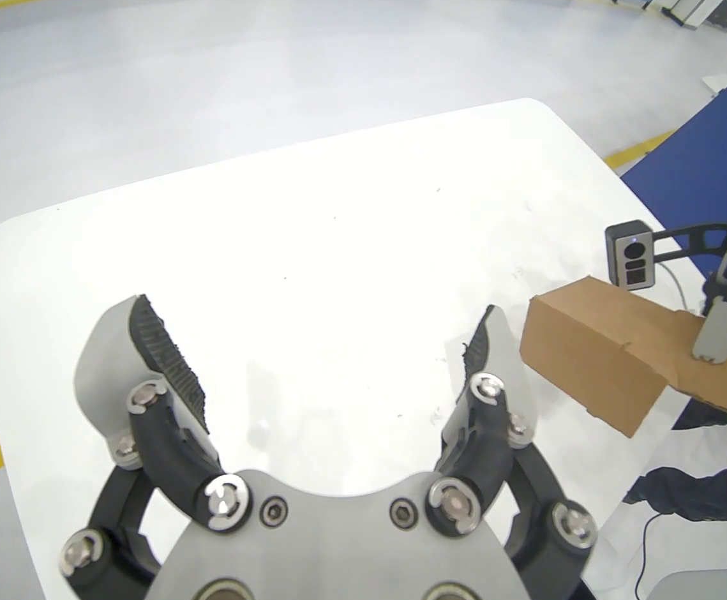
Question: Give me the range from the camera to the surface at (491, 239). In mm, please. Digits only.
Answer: 457

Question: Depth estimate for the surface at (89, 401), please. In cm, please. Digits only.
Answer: 6

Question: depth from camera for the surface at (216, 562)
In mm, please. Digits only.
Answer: 49

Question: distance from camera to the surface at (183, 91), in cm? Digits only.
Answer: 127

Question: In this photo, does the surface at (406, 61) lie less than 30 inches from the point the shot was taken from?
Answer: nope

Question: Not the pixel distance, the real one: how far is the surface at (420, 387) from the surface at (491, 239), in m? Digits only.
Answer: 0.25

